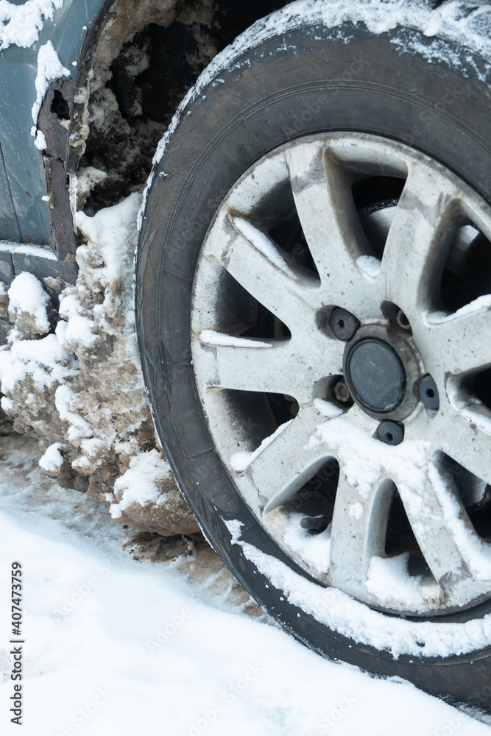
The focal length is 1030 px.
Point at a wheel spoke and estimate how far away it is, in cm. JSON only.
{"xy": [332, 228], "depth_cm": 89.2}
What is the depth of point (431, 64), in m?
0.805
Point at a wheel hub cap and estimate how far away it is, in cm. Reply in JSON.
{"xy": [375, 375], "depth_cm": 90.4}
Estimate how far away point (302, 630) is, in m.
1.001
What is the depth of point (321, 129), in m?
0.883
